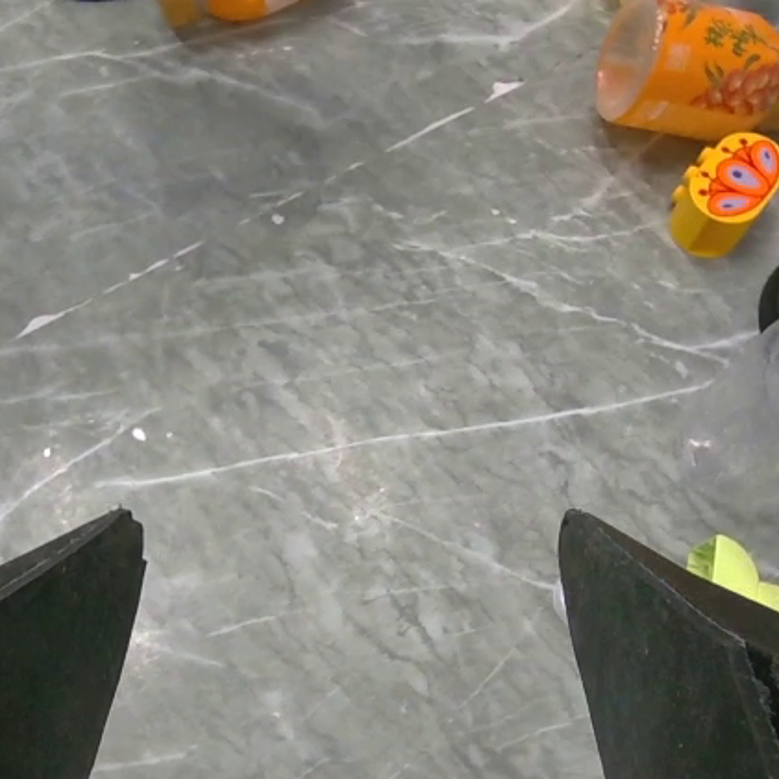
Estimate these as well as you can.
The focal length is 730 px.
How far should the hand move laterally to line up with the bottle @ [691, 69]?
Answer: right by 0.162m
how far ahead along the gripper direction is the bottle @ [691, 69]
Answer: approx. 0.294m
